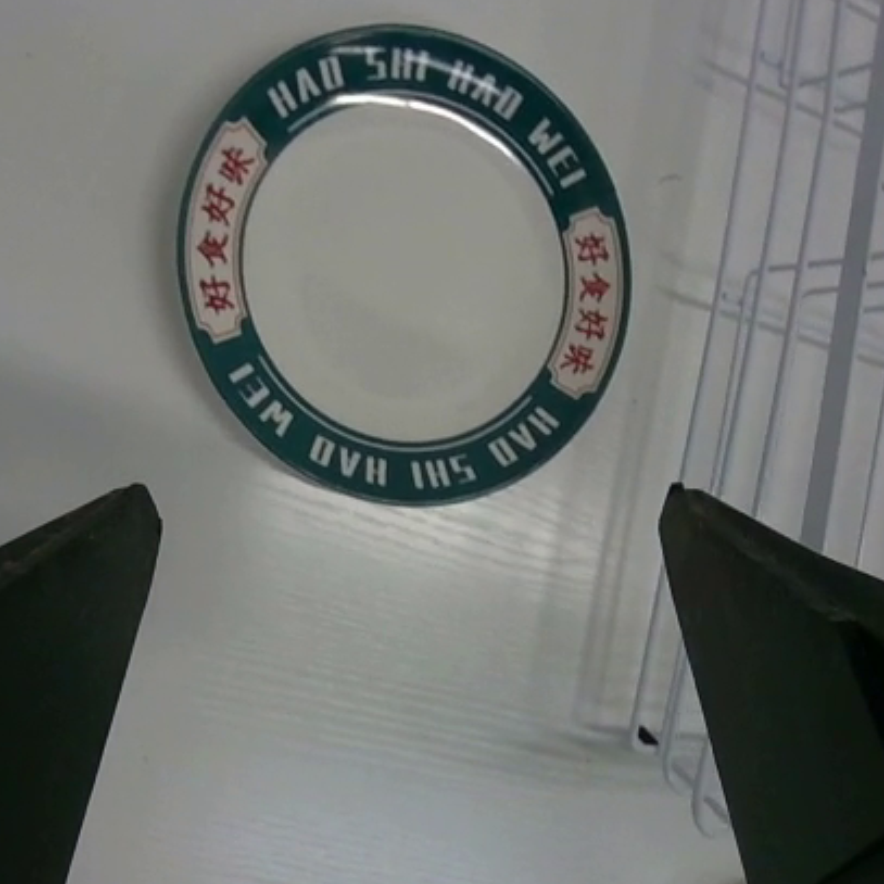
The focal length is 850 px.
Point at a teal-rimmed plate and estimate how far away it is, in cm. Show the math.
Location: (402, 270)
Edges: (403, 27), (403, 502)
Span in the image = 502 − 27 = 475 px
Actual span ≈ 17.9 cm
Distance = focal length × actual span / span in the image = 850 × 17.9 / 475 = 32.0 cm
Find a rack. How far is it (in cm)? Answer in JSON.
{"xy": [854, 248], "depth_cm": 42.1}
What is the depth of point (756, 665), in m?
0.108
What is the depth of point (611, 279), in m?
0.354
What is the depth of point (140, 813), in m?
0.291
